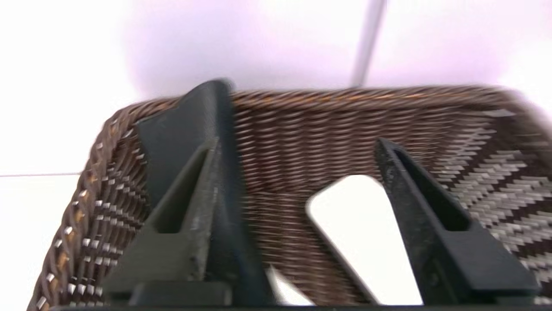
Is the long black case seen at <172, 134> more in the foreground than the spot at pixel <347, 76>?
yes
Check: the basket floor seen at <296, 248> nearer than 10 cm to camera?
no
depth of the spot at pixel <541, 153>
I need it in cm. Roughly is fine. Reply in plain English.
Roughly 17 cm.
Using depth, how far is the long black case seen at <172, 134> from the basket floor seen at <296, 248>? I need it in cm. Roughly is fine. Reply in plain English.
About 14 cm.
